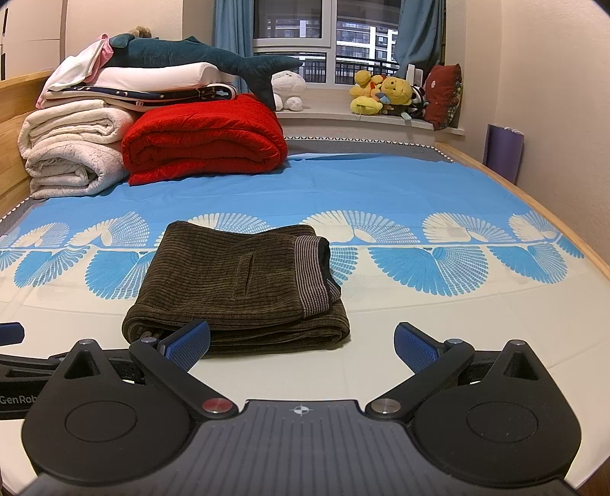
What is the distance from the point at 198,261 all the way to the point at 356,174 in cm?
67.2

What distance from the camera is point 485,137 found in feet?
4.087

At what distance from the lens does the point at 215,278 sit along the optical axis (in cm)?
41.7

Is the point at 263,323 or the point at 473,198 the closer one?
the point at 263,323

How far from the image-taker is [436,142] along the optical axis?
138.0cm

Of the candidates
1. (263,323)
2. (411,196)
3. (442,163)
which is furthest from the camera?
(442,163)

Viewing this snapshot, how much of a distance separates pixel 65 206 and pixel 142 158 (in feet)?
1.187

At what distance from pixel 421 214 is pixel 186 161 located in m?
0.770

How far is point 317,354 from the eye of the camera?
1.191 feet

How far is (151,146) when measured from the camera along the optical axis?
0.818 metres

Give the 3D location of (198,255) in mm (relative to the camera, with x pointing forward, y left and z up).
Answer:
(453, 175, 2)

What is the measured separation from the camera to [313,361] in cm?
35.3

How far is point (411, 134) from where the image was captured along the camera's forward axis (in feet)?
4.488

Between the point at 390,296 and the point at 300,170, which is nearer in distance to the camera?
the point at 390,296

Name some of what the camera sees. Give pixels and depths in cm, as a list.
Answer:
- wooden bed rail (534,206): 73.2 cm

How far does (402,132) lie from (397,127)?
0.127 ft

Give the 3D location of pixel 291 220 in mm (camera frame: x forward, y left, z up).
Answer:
(671, 29, 86)

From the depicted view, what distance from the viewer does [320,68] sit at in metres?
1.908
